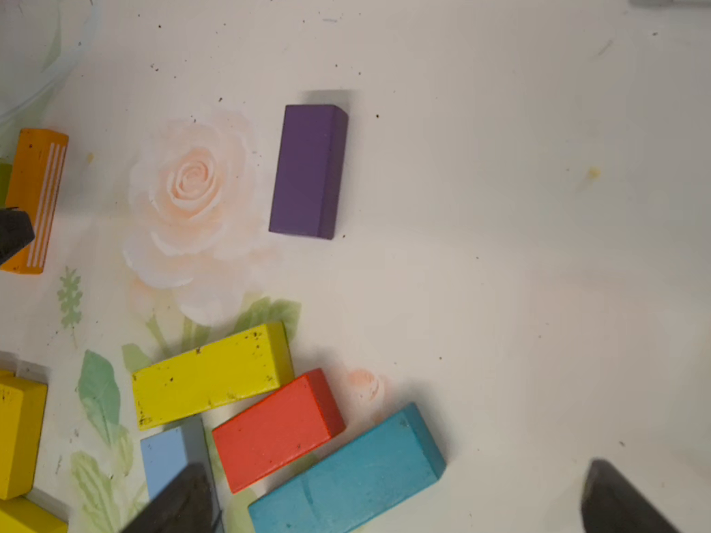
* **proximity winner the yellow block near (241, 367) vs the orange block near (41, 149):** the yellow block
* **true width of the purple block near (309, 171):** 3.2 cm
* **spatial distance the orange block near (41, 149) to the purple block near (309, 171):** 20.5 cm
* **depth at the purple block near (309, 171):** 22.2 cm
